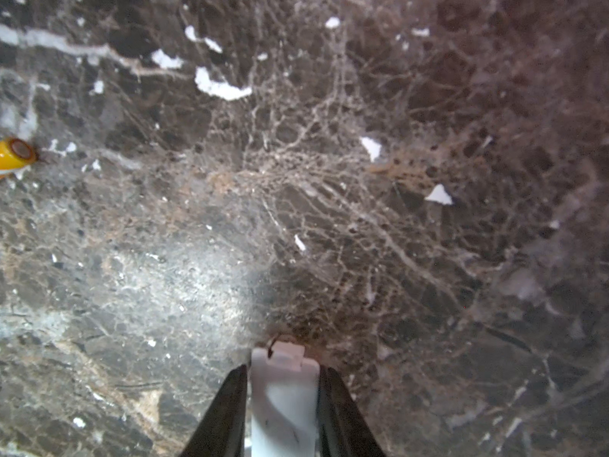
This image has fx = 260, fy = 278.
[request] What's the z-distance of the spot at 223,326 from the camera?
(A) 5.7 cm (B) 9.9 cm
[reply] (B) 9.9 cm
[request] Given 4 cm, is the spot at 274,137 nearer the camera than that?
(A) Yes (B) No
[reply] (B) No
[request] Depth reading at the spot at 130,20?
(A) 9.0 cm (B) 15.0 cm
[reply] (A) 9.0 cm
[request] Work out how far the spot at 223,326 is from the small white battery cover at 284,399.
(A) 1.7 cm (B) 3.3 cm
[reply] (B) 3.3 cm
[request] I want to know how far the spot at 130,20 is from the spot at 274,137.
(A) 9.9 cm (B) 4.4 cm (C) 6.6 cm
[reply] (C) 6.6 cm
[request] From the camera's point of view, is the small white battery cover at 284,399 more than 20 cm away?
(A) No (B) Yes
[reply] (A) No
[request] what is distance of the spot at 488,442 to the camera
(A) 10.2 cm (B) 21.9 cm
[reply] (A) 10.2 cm
